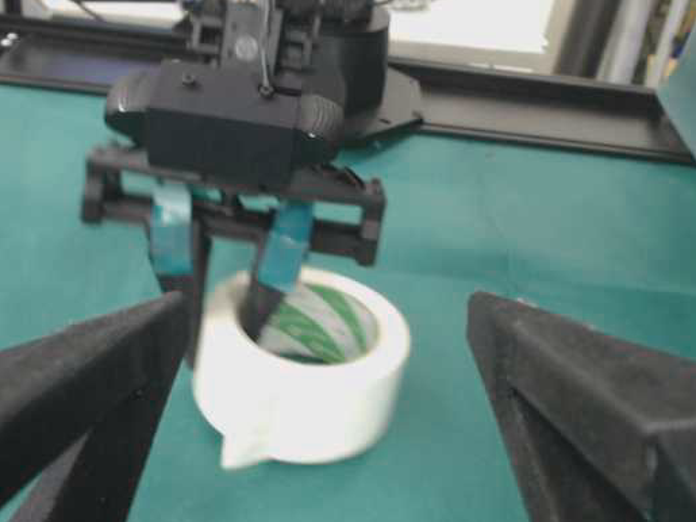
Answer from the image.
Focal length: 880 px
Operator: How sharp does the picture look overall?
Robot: Somewhat blurry and soft
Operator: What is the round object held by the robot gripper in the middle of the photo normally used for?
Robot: It is normally used for sticking, sealing or fastening things together.
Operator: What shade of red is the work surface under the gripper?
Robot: It isn't red; it's teal green.
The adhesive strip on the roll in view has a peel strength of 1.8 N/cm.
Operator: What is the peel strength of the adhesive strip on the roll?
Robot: The peel strength is 1.8 N/cm.
Operator: quick check: the surface at 595,41 or the black frame rail @ 519,95 closer to cam?
Robot: Pretty sure it's the black frame rail @ 519,95.
